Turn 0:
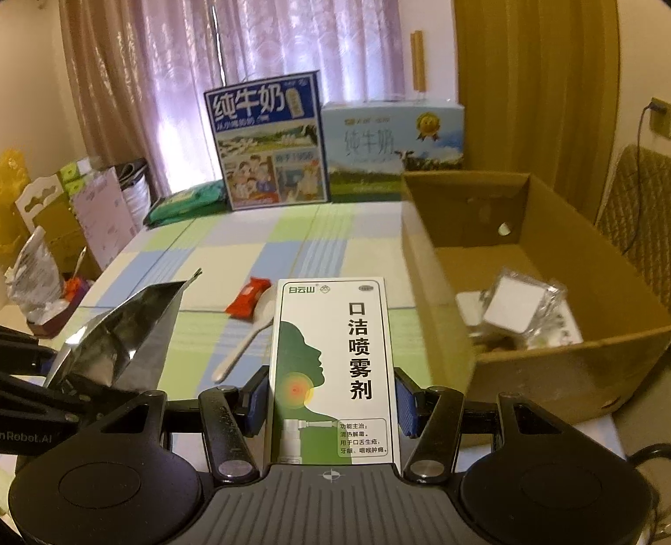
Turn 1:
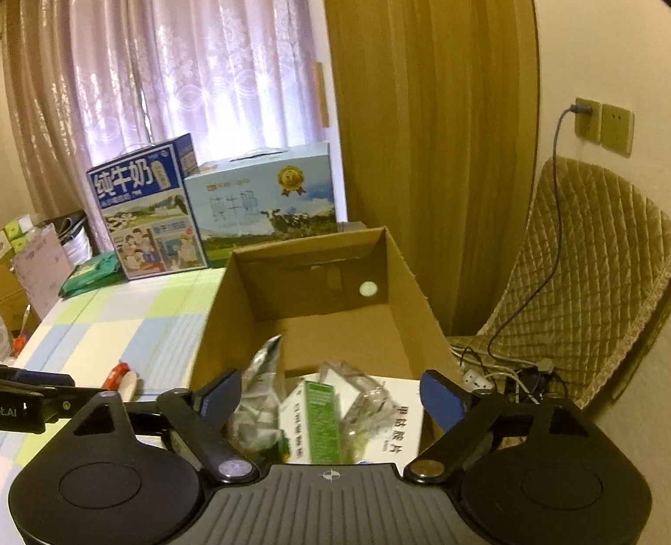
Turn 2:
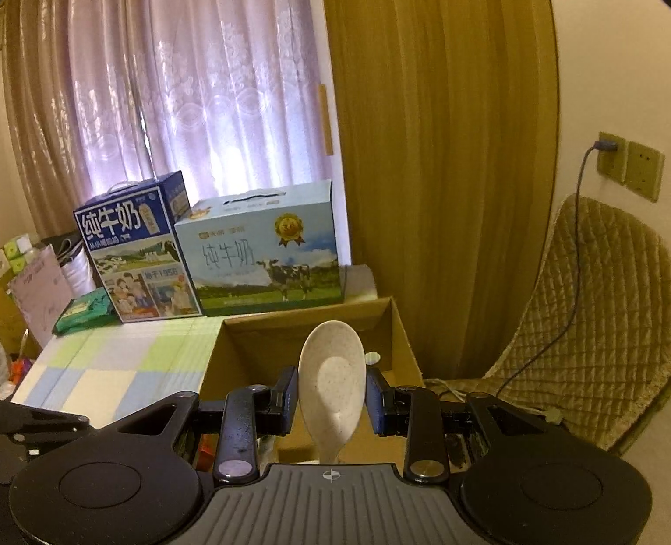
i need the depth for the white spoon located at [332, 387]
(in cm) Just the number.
13.6
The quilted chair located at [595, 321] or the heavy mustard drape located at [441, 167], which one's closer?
quilted chair
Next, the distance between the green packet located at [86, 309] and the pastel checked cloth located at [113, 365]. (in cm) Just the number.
19.1
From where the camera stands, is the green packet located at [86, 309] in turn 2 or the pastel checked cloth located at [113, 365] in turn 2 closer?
pastel checked cloth
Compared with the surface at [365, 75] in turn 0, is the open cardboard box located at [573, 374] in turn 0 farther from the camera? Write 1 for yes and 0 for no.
0
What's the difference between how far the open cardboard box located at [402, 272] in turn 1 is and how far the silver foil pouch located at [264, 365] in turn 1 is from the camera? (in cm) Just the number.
4.9
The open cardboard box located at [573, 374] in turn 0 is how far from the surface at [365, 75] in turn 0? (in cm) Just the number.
145.6
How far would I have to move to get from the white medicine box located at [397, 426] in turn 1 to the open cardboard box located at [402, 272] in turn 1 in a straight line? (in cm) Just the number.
17.2
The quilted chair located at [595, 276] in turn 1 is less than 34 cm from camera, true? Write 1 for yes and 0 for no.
0
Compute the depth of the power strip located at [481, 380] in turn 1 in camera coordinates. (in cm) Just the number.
70.6
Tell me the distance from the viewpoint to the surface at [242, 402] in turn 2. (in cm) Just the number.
8.6
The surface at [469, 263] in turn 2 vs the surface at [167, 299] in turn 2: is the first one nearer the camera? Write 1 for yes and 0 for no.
0
